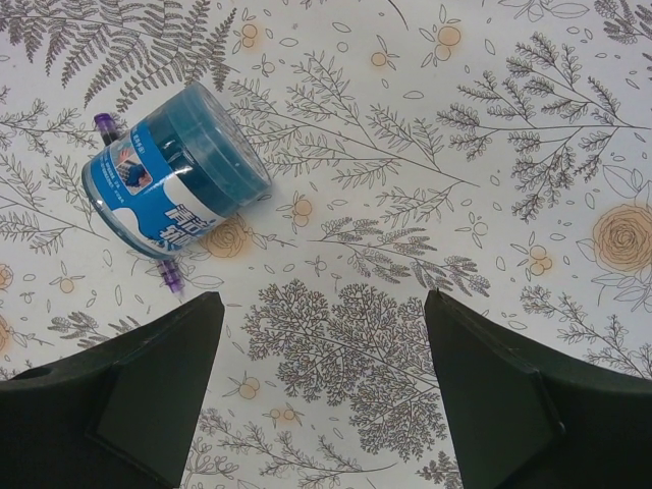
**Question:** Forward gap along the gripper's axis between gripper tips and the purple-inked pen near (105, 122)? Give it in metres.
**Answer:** 0.129

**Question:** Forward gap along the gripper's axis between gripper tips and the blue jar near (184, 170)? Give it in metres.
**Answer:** 0.062

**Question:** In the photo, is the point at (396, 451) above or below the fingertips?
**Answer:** below

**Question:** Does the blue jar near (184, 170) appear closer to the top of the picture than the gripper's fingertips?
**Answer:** yes

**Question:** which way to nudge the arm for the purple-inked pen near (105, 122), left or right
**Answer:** left

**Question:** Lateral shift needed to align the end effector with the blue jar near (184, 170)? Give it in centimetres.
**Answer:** left: 6.3

